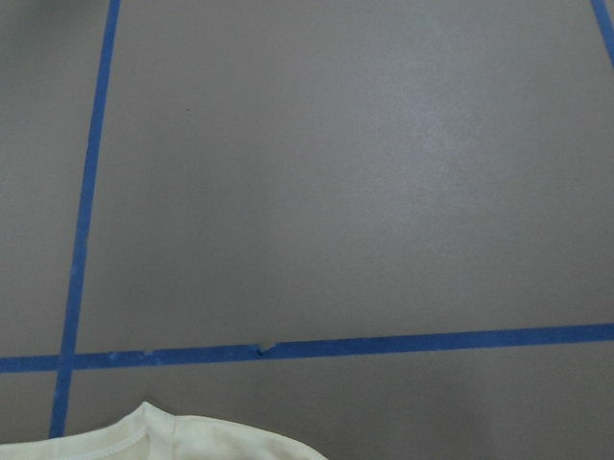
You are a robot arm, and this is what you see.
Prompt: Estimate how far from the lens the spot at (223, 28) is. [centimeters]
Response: 37.3 centimeters.

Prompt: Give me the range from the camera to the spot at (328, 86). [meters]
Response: 0.342 meters.

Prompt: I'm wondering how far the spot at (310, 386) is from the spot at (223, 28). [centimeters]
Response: 29.4 centimeters.

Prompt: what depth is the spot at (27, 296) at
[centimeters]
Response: 30.5 centimeters.

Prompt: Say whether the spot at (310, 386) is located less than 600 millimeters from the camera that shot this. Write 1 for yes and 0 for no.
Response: 1

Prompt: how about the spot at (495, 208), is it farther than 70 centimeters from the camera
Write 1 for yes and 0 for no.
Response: 0

